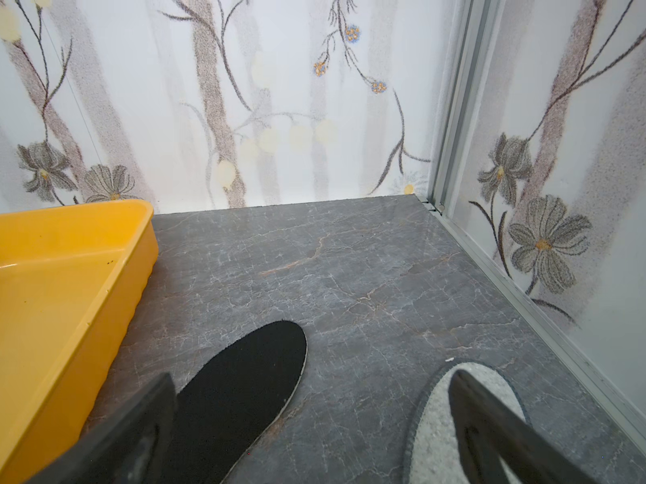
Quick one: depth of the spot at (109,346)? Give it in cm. The depth is 22.5 cm.
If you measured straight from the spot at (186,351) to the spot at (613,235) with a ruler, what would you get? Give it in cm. Close to 42.5 cm.
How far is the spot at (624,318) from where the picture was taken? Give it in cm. Looks like 27.6 cm.
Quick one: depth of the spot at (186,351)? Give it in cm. That's 25.1 cm.
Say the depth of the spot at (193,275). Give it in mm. 335 mm from the camera.
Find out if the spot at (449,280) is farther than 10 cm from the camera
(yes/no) yes
